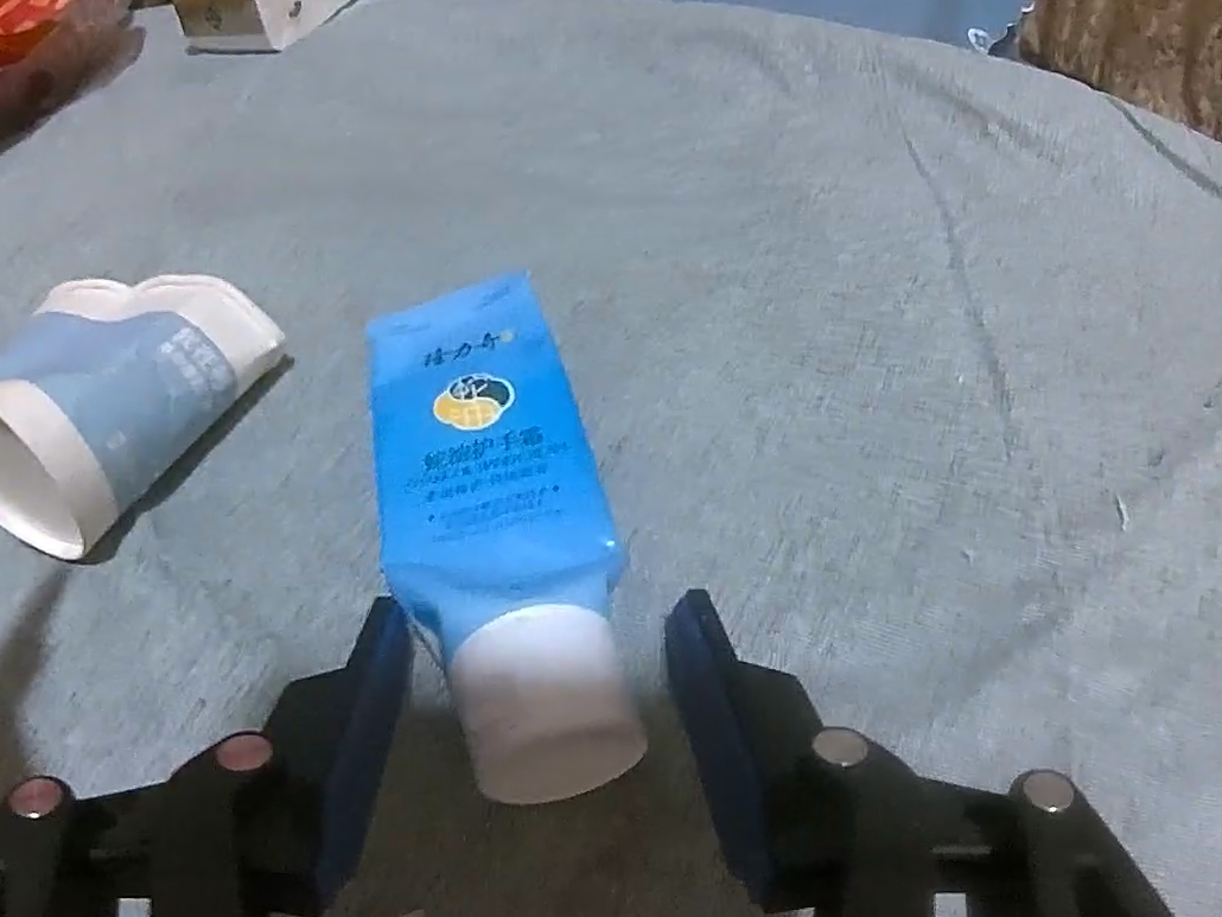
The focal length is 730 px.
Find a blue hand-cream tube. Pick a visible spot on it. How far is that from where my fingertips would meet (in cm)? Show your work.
Where the fingertips would meet: at (545, 625), depth ≈ 12.9 cm
Blue hand-cream tube: at (502, 551), depth ≈ 13.2 cm
Ahead = object depth - fingertip depth = 13.2 - 12.9 = 0.3 cm
Right of the fingertips ≈ -0.8 cm
Down from the fingertips ≈ -1.4 cm
Straight-line distance = √(ahead² + right² + down²) = √(0.3² + (-0.8)² + (-1.4)²) = 1.6 cm
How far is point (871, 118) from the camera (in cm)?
23.1
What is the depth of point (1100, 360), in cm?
15.3
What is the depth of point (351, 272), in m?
0.22
